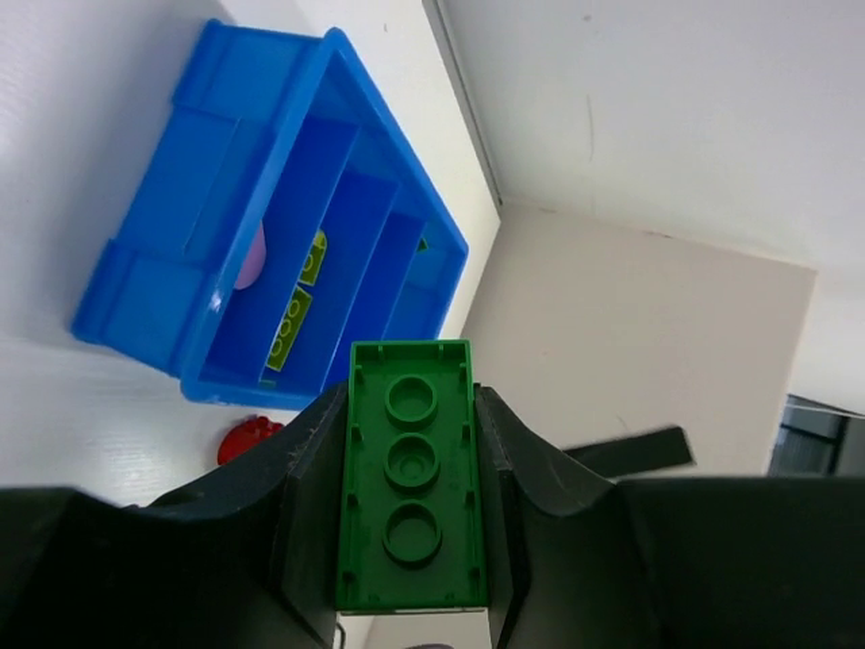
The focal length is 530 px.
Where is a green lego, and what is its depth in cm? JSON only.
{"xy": [289, 337], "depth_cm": 41.1}
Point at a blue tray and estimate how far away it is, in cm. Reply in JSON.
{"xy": [284, 141], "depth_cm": 25.4}
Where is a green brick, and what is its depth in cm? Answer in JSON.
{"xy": [410, 523], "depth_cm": 11.4}
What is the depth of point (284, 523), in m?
0.076
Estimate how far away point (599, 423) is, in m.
0.940
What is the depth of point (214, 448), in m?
0.406
